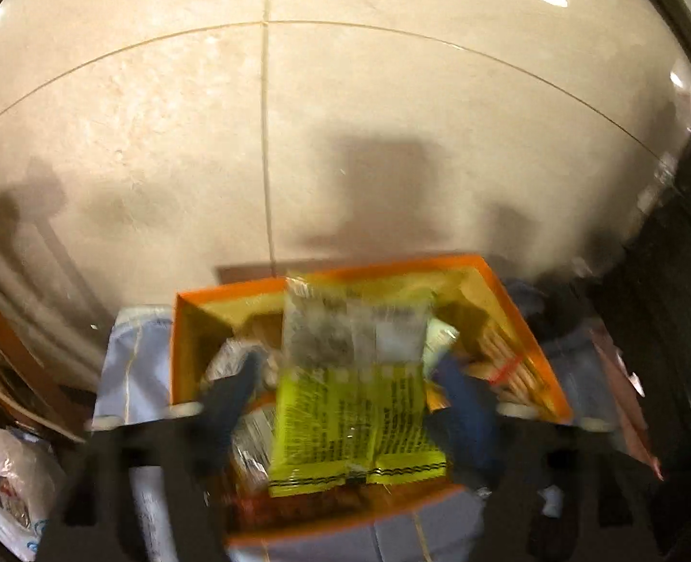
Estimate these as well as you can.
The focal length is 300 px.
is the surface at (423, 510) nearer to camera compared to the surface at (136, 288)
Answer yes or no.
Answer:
Yes.
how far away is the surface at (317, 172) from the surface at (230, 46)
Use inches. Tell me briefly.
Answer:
Looks like 5.2 inches.
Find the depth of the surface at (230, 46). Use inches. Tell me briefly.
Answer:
It's about 5.8 inches away.
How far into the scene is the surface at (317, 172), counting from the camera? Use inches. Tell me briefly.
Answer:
Around 9.5 inches.
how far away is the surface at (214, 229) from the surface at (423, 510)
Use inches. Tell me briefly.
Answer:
That's roughly 14.4 inches.
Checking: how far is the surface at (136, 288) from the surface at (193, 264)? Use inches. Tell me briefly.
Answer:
~4.3 inches
